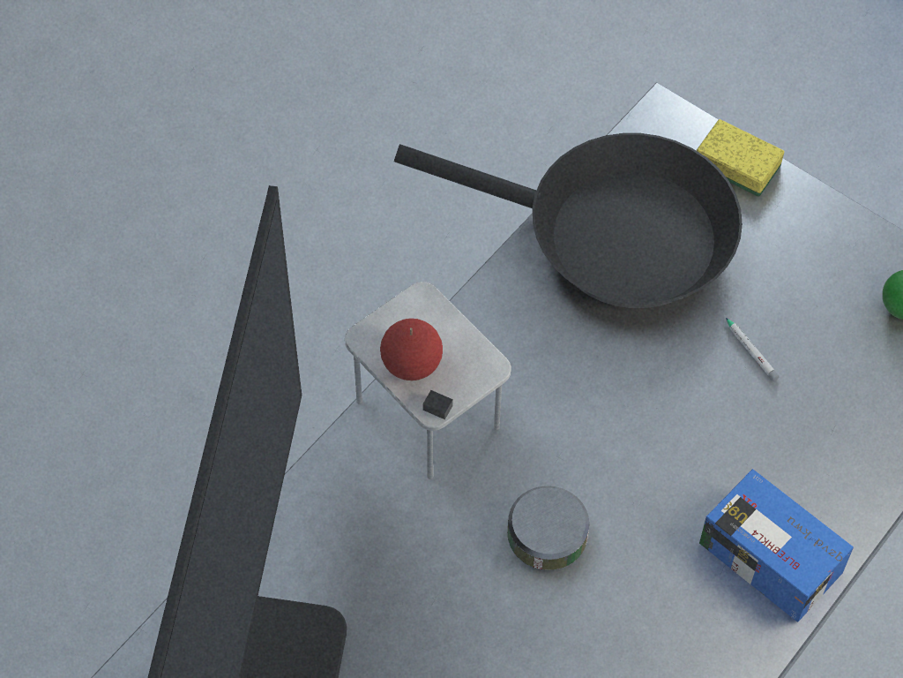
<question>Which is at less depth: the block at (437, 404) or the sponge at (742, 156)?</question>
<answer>The block.</answer>
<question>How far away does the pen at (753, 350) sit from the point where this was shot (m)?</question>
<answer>Around 2.17 m.</answer>
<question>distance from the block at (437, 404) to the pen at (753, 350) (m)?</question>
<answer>About 0.40 m.</answer>
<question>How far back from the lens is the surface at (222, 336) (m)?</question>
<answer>Roughly 3.00 m.</answer>
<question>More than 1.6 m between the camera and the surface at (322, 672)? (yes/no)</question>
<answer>yes</answer>
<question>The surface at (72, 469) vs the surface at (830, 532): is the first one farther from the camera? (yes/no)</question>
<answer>yes</answer>
